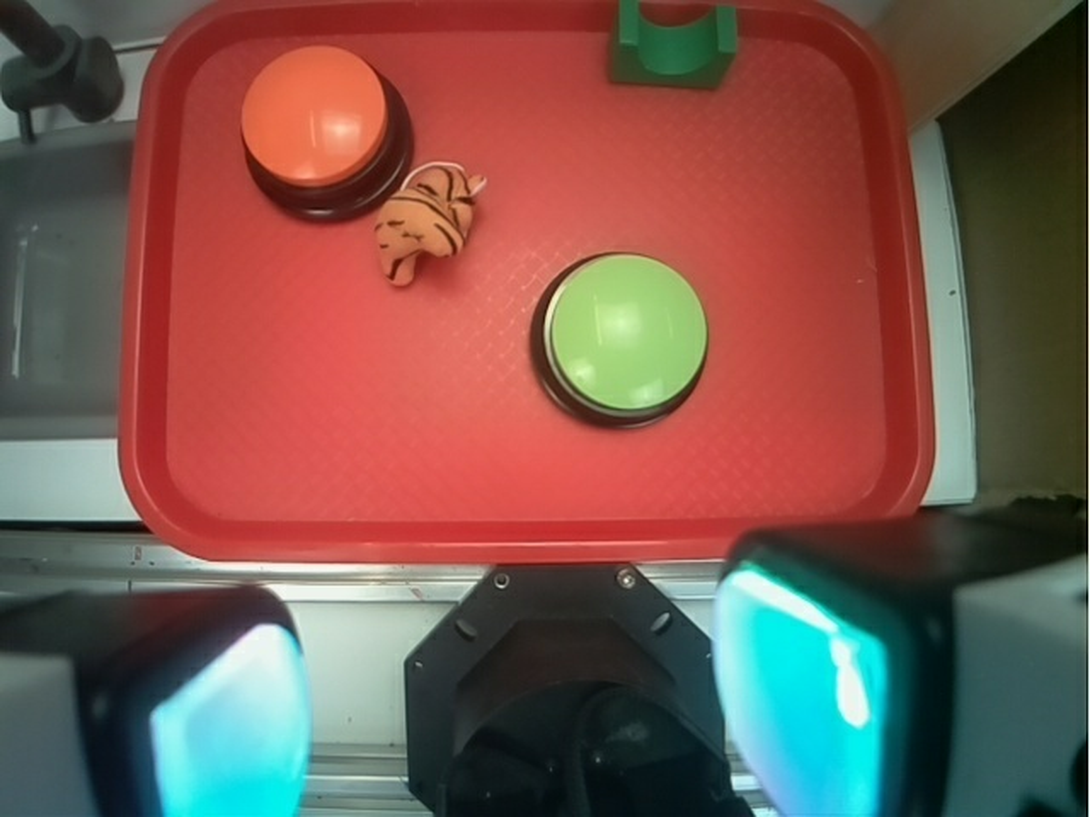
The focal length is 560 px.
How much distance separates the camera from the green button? Estimated at 250 mm.
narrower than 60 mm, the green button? No
